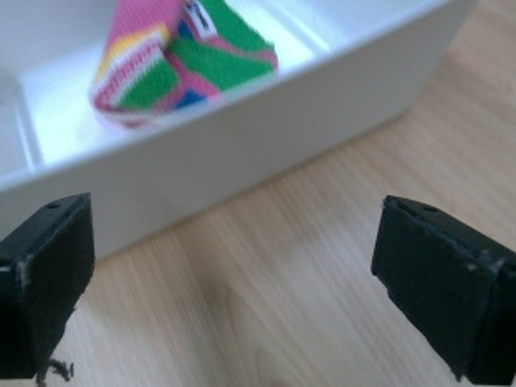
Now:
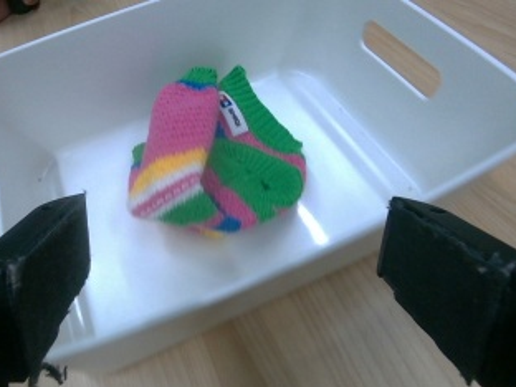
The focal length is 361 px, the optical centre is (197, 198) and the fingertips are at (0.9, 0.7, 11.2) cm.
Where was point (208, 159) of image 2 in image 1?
[171, 40]
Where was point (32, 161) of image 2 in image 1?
out of view
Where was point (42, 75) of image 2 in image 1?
out of view
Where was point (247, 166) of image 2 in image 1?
[216, 61]
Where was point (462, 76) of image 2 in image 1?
out of view
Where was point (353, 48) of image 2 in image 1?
out of view
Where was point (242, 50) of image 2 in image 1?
out of view
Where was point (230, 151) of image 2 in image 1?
[198, 50]
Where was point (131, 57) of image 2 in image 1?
out of view
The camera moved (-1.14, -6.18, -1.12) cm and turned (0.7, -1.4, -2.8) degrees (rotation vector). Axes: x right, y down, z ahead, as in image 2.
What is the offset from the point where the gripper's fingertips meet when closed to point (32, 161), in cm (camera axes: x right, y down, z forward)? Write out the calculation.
Same point in image 1: out of view, so can't triangulate
Depth by eye ≈ 27.7 cm
Right of the camera = (x − centre x) × depth ÷ focal length = (32 − 197) × 27.7 ÷ 361 = -12.7 cm
Down from the camera = (y − centre y) × depth ÷ focal length = (161 − 198) × 27.7 ÷ 361 = -2.8 cm
From the fingertips = (right, down, depth) − fingertips = (-12.7, -2.8, 27.7) − (0.9, 0.7, 11.2) = (-13.6, -3.5, 16.5) cm
Would closing now pinch that exact spot? no
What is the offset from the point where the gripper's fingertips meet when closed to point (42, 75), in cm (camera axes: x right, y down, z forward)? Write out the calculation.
Same point in image 1: out of view, so can't triangulate
Depth by eye ≈ 24.4 cm
Right of the camera ≈ -10.6 cm
Down from the camera ≈ -8.4 cm
From the fingertips = (right, down, depth) − fingertips = (-10.6, -8.4, 24.4) − (0.9, 0.7, 11.2) = (-11.5, -9.1, 13.2) cm
Would closing now pinch that exact spot? no
